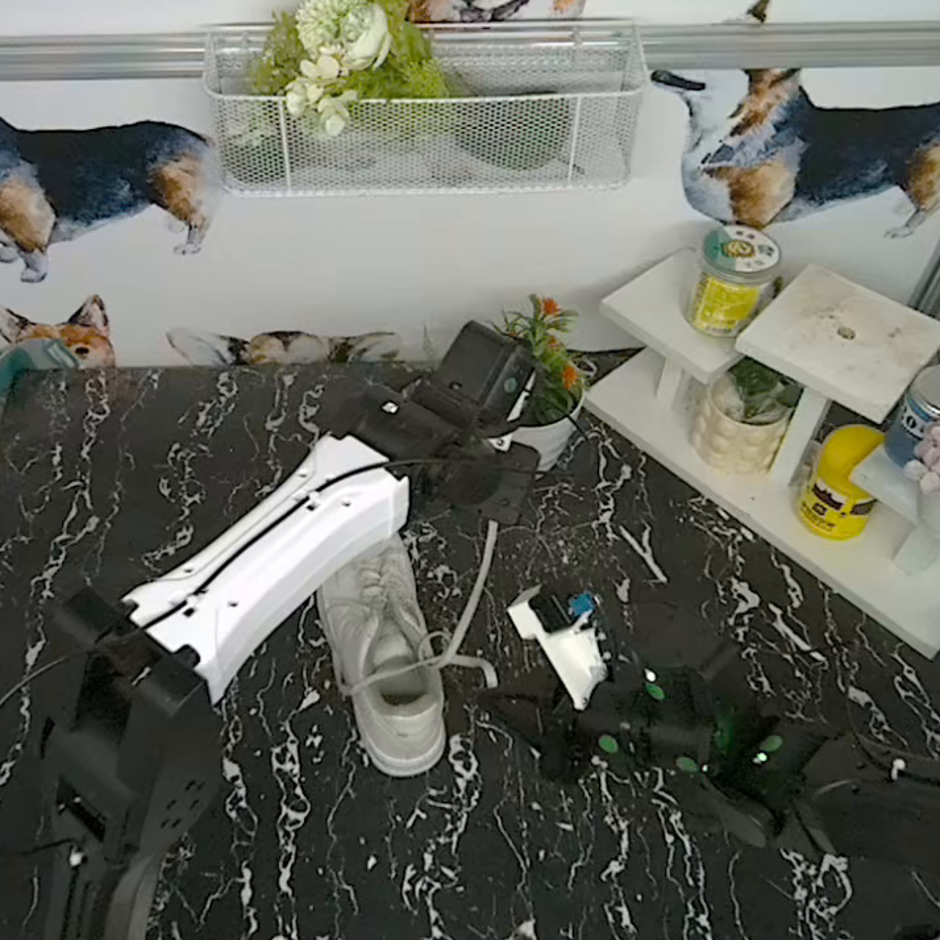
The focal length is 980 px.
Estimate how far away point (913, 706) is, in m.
0.948
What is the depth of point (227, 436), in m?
1.176
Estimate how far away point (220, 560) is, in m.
0.542
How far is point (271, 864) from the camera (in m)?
0.856
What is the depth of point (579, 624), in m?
0.736
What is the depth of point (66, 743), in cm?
53.4
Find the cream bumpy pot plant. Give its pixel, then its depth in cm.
(739, 425), 105.5 cm
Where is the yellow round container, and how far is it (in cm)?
(830, 506), 100.9 cm
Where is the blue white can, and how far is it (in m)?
(931, 396), 0.870 m
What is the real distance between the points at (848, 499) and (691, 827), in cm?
36.5
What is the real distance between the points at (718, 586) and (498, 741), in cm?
29.7
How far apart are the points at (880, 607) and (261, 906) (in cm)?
66.8
